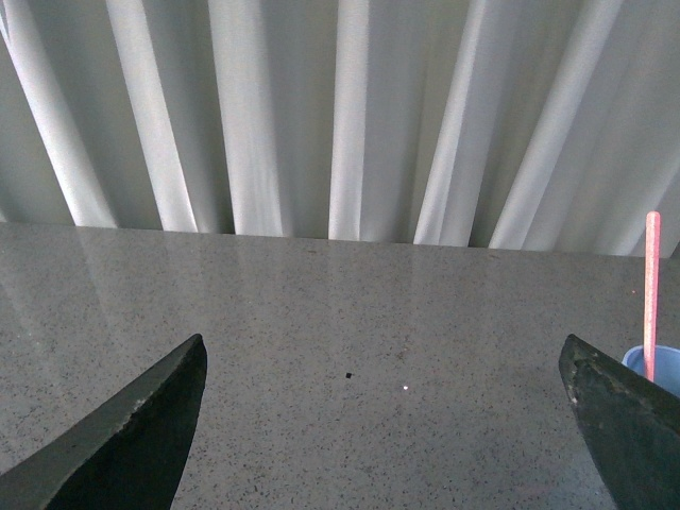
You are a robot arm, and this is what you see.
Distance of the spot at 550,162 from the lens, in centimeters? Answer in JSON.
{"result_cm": 56.7}
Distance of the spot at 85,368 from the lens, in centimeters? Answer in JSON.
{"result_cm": 43.6}
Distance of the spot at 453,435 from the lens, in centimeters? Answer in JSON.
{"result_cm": 38.1}
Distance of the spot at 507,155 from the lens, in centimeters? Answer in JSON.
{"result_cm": 61.3}
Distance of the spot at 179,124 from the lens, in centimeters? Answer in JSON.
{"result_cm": 58.4}
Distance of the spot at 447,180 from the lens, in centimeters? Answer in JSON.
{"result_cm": 59.9}
